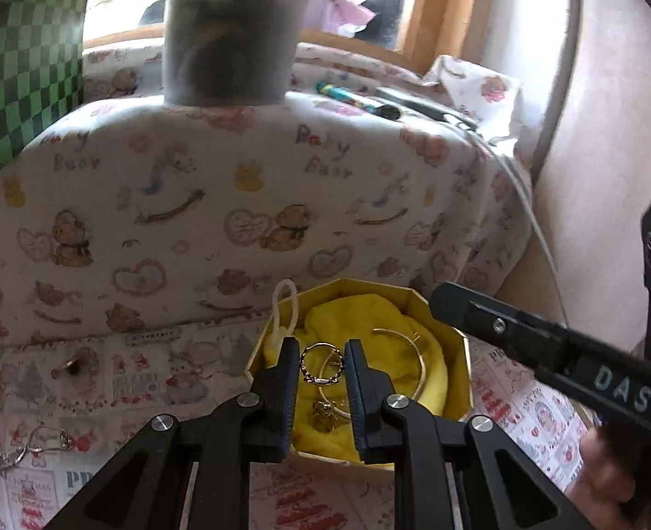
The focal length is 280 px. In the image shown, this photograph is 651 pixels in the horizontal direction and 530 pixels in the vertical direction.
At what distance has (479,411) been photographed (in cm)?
17.4

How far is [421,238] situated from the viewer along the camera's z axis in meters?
0.226

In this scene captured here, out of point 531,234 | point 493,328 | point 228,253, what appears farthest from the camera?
point 531,234

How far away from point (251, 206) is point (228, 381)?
0.108m

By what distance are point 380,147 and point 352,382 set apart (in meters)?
0.124

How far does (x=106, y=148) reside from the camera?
0.091 metres

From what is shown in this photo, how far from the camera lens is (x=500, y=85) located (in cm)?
20.6

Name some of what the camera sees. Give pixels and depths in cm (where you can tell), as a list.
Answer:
- silvery chain (33, 448)
- loose ring (73, 366)
- beaded ring (322, 365)
- gold bangle (417, 358)
- gold box (461, 358): 14.7 cm
- grey cup (233, 36)

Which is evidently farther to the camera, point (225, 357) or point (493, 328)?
point (225, 357)

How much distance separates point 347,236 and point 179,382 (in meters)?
0.148

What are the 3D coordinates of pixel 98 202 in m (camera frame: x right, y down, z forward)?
(-0.111, -0.032, 0.103)

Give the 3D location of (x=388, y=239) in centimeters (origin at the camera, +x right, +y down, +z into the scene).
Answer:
(4.7, -1.9, 20.9)

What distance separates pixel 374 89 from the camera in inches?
8.90

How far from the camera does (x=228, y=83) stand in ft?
0.373

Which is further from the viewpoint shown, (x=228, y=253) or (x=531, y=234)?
(x=531, y=234)

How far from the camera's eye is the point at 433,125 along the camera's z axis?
17.3 cm

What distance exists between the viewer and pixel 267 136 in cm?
12.2

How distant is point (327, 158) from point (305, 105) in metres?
0.037
